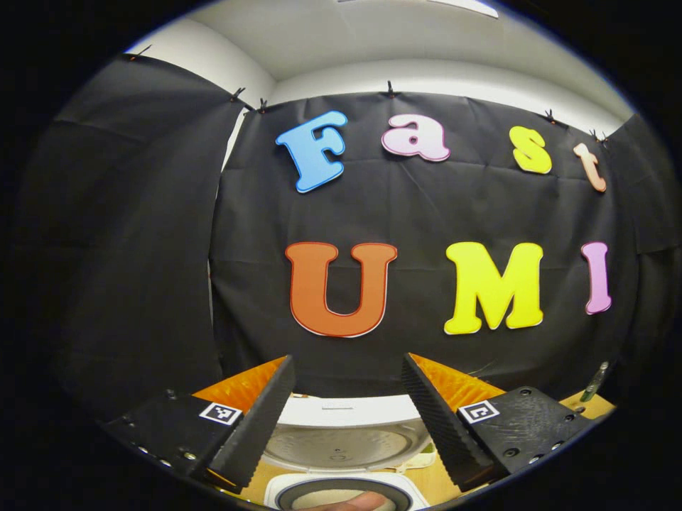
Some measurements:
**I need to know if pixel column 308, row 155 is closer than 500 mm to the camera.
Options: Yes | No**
No

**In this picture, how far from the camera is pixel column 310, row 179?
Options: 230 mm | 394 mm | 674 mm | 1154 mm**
674 mm

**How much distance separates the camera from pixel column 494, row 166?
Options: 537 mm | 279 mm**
537 mm

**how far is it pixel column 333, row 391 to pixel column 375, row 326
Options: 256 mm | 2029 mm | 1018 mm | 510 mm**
256 mm

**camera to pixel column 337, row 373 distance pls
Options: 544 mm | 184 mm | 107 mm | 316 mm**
544 mm

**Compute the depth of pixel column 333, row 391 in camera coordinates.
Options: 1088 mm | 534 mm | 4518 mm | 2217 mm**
534 mm

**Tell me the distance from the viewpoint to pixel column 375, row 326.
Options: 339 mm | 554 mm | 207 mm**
554 mm

